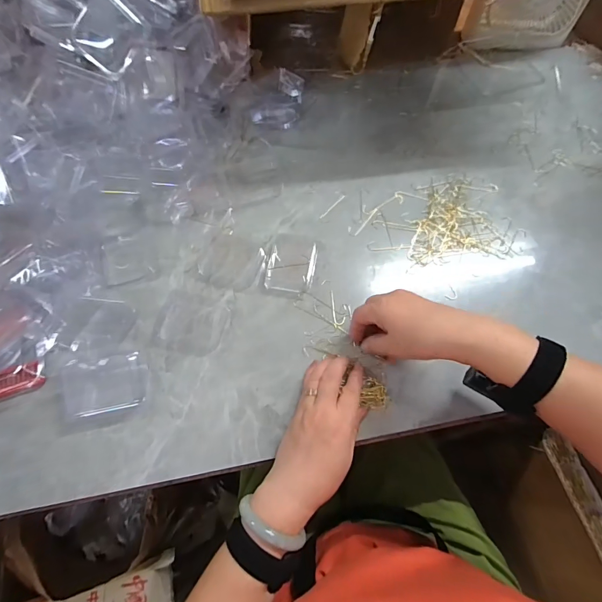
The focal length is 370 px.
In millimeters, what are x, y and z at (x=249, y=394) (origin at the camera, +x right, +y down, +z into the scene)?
(-58, 104, 412)

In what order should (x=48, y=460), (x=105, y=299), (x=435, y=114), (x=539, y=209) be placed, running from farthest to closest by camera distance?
(x=435, y=114), (x=539, y=209), (x=105, y=299), (x=48, y=460)

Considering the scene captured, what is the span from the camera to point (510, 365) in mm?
299

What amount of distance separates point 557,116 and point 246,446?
719 millimetres

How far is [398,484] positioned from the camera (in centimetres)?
54.5

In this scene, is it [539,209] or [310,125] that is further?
[310,125]

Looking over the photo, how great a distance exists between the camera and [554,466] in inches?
17.90

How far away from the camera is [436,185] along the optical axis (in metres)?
0.55

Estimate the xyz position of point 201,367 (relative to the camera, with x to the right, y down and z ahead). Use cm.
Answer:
(-11.5, 7.6, 42.3)

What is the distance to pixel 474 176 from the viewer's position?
558 millimetres

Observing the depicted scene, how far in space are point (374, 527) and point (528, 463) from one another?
0.23 m

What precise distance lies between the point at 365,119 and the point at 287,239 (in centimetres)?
26.7

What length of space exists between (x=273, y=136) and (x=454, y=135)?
28.6 centimetres

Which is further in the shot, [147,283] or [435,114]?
[435,114]

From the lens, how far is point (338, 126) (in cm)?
59.3

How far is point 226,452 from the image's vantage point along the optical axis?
384 mm

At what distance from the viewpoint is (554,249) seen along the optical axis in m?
0.50

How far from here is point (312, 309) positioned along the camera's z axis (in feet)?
1.50

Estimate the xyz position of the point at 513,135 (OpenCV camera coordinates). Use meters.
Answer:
(0.352, -0.275, 0.610)

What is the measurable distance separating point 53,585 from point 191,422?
0.40 m

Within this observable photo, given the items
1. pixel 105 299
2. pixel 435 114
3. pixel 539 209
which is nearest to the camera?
pixel 105 299

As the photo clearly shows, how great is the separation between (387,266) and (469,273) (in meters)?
0.11

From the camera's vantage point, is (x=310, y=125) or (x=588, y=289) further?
(x=310, y=125)
